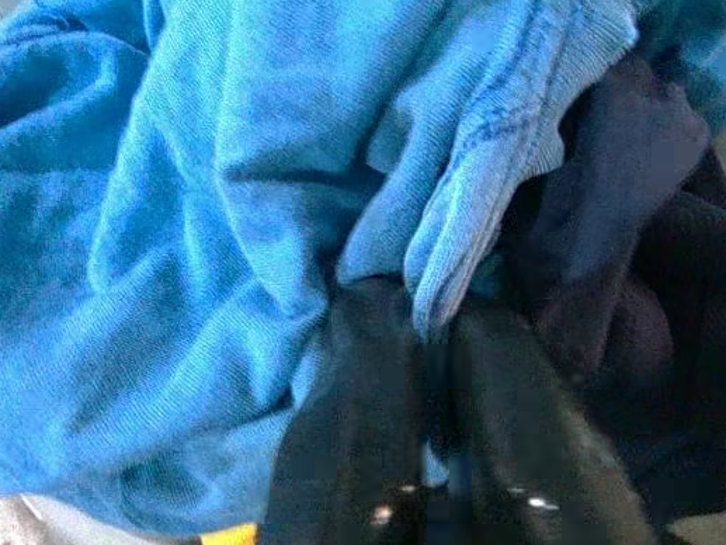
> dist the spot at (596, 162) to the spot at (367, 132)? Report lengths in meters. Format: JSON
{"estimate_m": 0.043}
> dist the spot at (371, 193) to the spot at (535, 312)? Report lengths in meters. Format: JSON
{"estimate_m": 0.036}
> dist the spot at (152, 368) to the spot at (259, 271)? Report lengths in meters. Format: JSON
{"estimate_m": 0.026}
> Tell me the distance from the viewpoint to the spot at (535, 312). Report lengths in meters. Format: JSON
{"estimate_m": 0.098}
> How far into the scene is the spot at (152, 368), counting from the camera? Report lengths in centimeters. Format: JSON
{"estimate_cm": 9.9}
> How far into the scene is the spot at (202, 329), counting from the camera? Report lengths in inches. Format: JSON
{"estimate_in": 4.0}
